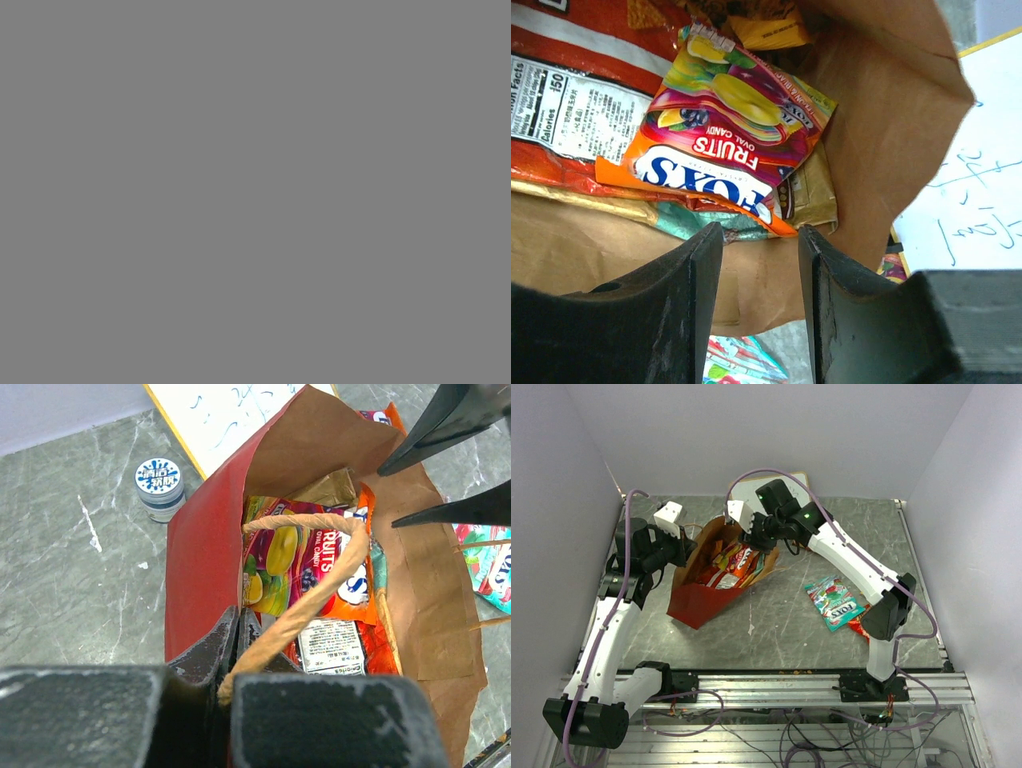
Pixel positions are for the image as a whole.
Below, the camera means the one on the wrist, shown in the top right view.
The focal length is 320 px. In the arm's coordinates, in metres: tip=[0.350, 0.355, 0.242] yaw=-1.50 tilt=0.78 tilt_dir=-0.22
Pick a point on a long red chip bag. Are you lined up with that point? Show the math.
Long red chip bag: at (568, 96)
Where the gripper would land if lowered vertically: (747, 207)
Gap right in the picture ~ -0.104 m
Gap up in the picture ~ 0.066 m
Picture right, in the arm's axes = (cos(yaw), sin(yaw)) = (cos(-1.50), sin(-1.50)) = (0.071, -0.997)
Picture up, in the arm's axes = (-sin(yaw), cos(yaw)) = (0.997, 0.071)
Move = gap right * picture right + gap up * picture up = -0.104 * (0.071, -0.997) + 0.066 * (0.997, 0.071) = (0.058, 0.108) m
Target = tip + move = (0.350, 0.355) + (0.058, 0.108) = (0.408, 0.463) m
Length of the move = sqrt(0.058**2 + 0.108**2) = 0.123 m
Lined up (within 0.02 m)? 0.123 >= 0.02, so no
